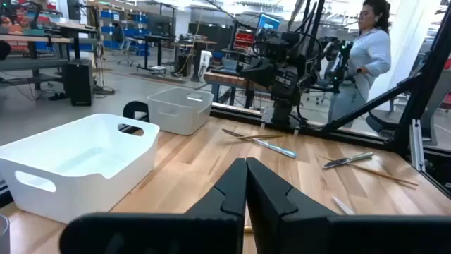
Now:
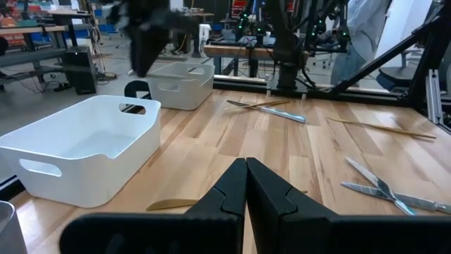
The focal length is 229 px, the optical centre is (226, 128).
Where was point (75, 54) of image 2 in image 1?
[77, 66]
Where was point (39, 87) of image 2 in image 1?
[34, 94]
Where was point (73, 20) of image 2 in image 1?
[80, 34]
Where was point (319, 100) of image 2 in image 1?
[310, 137]
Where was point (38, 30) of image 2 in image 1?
[43, 40]
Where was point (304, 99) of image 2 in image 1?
[296, 135]
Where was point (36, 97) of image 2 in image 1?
[30, 104]
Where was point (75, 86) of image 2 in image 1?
[71, 97]
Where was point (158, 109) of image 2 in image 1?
[157, 132]
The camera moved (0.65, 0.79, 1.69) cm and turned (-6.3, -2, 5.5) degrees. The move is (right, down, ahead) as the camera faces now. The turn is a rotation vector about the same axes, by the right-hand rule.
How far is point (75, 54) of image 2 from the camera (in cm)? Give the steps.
Match in image 1: (77, 66)
Lens distortion: small
Without the rotation = (77, 66) rotated by (6.3, 2, -5.5) degrees = (77, 54)
Parallax in x = 77 - 75 = 2 px, too small to triangulate
Depth ≈ 307.1 cm
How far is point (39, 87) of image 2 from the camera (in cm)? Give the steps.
Match in image 1: (34, 94)
Lens distortion: small
Without the rotation = (34, 94) rotated by (6.3, 2, -5.5) degrees = (40, 87)
Parallax in x = 40 - 39 = 1 px, too small to triangulate
Depth ≈ 334.1 cm
